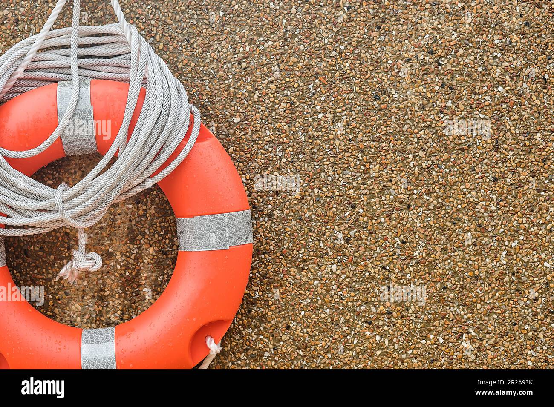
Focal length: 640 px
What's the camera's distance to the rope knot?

Around 4.8 feet.

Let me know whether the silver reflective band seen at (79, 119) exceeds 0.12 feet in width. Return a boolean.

true

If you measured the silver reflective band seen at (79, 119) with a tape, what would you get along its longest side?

Best guess, 0.5 feet.

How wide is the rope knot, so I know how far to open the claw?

My estimate is 0.2 feet.

